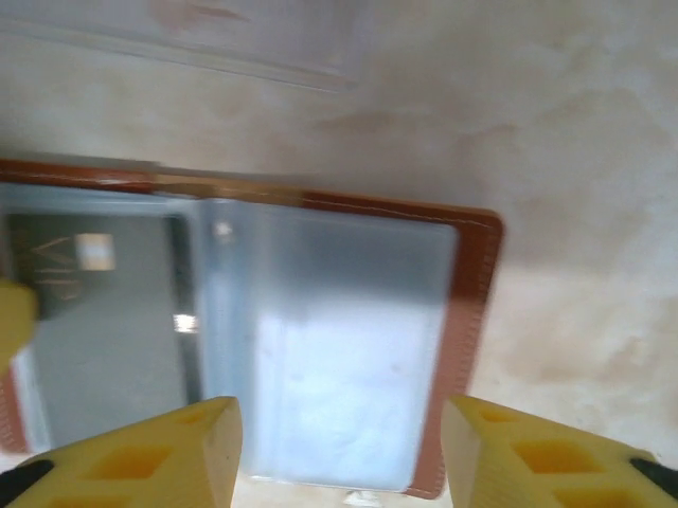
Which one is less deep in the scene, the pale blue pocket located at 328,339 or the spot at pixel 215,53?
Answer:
The spot at pixel 215,53 is the nearer one.
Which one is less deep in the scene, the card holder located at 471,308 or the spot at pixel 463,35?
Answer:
The spot at pixel 463,35 is the nearer one.
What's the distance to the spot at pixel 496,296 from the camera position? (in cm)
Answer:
I'd say 13.8 cm.
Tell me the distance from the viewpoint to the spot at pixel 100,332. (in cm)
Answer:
Approximately 13.3 cm.
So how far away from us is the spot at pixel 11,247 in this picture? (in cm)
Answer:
About 12.3 cm.
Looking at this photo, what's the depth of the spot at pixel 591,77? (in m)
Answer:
The spot at pixel 591,77 sits about 0.117 m away.
